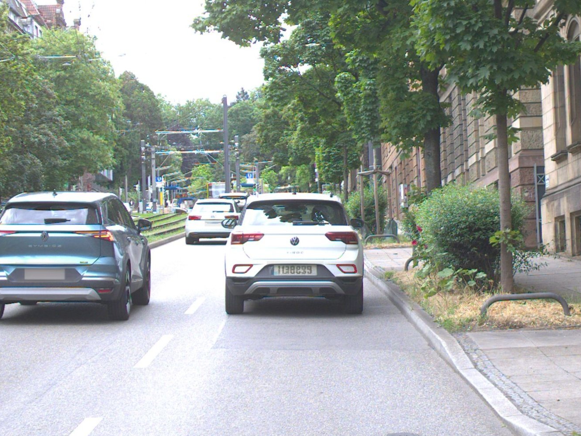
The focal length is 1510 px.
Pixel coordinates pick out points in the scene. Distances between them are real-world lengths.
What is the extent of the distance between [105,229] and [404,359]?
14.5 ft

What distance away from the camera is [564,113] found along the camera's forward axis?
98.0 ft

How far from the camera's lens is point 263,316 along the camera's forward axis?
19.4m

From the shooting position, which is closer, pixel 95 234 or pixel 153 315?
pixel 95 234

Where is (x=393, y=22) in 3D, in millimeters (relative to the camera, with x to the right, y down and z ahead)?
(1704, -3222, 24951)

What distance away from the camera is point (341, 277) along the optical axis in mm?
18119

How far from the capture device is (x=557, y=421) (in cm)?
972

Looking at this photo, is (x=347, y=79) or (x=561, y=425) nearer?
(x=561, y=425)

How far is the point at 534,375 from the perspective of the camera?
12.4m

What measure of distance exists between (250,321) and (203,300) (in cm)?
364

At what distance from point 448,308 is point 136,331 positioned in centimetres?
365

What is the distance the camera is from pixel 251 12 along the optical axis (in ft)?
77.4

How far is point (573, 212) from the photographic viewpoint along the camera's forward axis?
1130 inches

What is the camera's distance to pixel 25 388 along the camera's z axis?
40.0ft

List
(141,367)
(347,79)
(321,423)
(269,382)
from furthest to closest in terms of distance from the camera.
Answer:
1. (347,79)
2. (141,367)
3. (269,382)
4. (321,423)

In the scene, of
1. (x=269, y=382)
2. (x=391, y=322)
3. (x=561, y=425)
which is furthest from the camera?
(x=391, y=322)

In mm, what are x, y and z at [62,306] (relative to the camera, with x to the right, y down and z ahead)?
(-2553, 980, 16940)

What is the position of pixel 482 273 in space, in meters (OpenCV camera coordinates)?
(2.22, 0.63, 17.44)

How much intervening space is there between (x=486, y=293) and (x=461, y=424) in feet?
27.3

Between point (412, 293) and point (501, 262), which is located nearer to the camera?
point (501, 262)

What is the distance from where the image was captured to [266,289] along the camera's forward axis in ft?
59.3

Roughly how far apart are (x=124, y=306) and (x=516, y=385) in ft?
22.1

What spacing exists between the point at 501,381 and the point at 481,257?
498cm
